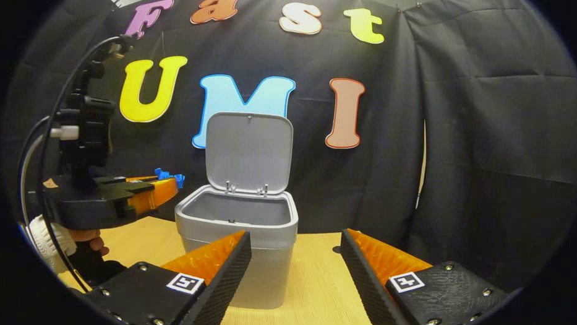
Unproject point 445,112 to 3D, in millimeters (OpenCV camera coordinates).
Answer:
(577, -198, 529)

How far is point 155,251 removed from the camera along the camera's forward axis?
43.5 cm

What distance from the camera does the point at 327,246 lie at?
0.606 meters

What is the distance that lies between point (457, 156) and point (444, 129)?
127mm

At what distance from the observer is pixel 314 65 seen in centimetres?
62.8

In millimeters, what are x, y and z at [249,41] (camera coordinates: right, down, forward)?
(-152, -505, 588)

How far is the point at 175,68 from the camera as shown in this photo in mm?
561

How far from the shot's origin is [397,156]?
0.695 m

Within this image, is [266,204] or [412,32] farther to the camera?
[412,32]

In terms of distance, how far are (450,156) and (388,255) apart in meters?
0.675

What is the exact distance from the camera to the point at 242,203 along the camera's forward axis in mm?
460

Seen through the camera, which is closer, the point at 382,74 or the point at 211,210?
the point at 211,210

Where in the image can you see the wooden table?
[318, 298]

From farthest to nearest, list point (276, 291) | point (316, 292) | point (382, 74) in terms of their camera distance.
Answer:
point (382, 74)
point (316, 292)
point (276, 291)

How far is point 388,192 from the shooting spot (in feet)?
2.372

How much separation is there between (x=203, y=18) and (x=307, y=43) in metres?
0.469

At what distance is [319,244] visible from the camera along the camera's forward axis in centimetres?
61.8

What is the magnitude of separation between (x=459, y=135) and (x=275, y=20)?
33.72 inches
